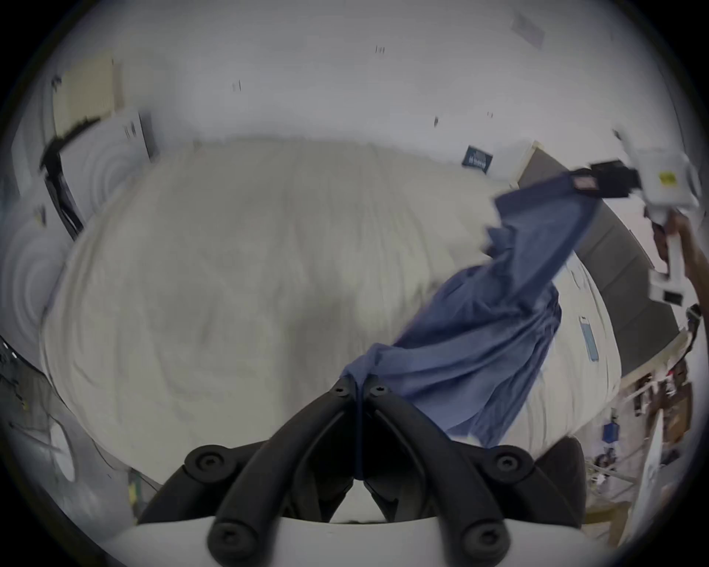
If I'm looking through this camera, how far away is the spot at (208, 231)? Use a full sentence. Measured from the camera, the spot at (208, 231) is 14.4 inches away.
I'm trying to tell which is farther from the camera, the spot at (236, 210) or the spot at (206, 124). Use a full sentence. Of the pair the spot at (236, 210) and the spot at (206, 124), the one farther out is the spot at (206, 124).
Can you tell me which is farther away, the spot at (346, 182) or the spot at (252, 312)? Use a full sentence. Out of the spot at (346, 182) and the spot at (252, 312), the one further from the camera is the spot at (346, 182).
please estimate depth for the spot at (259, 343)
Use a full sentence. The distance from the camera to the spot at (259, 343) is 10.6 inches.
distance from camera to the spot at (309, 140)? Use a full sentence. The range from the camera to the spot at (309, 140) is 30.3 inches.
